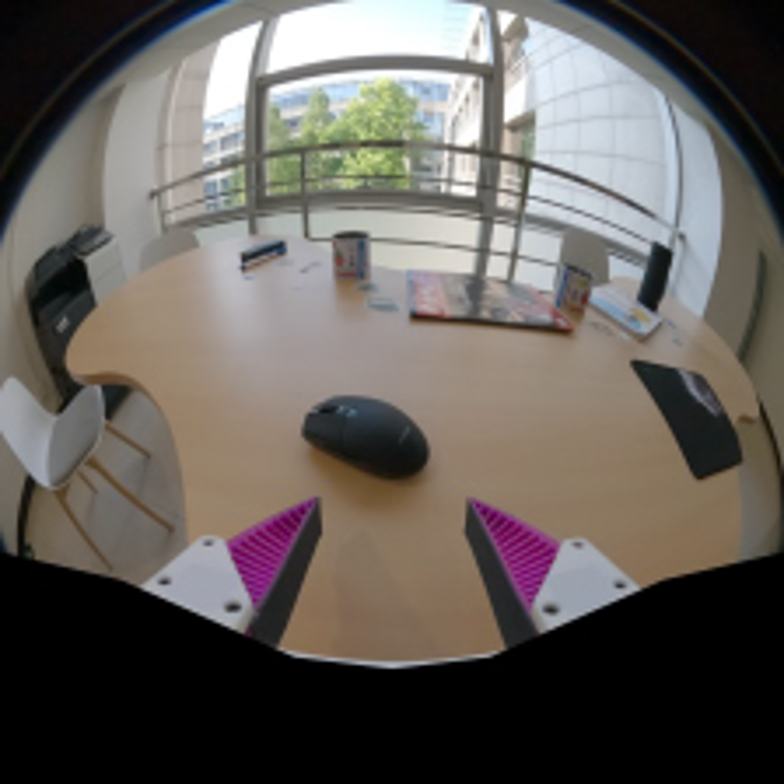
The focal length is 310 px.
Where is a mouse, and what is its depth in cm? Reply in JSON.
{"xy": [369, 435], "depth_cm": 23.7}
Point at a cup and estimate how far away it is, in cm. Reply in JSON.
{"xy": [348, 250], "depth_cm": 51.2}
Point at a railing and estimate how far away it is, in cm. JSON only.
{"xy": [512, 201], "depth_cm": 145.5}
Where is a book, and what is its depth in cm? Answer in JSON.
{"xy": [432, 295], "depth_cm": 49.3}
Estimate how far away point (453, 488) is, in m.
0.236
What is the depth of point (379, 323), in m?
0.428
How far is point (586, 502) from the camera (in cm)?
21.9
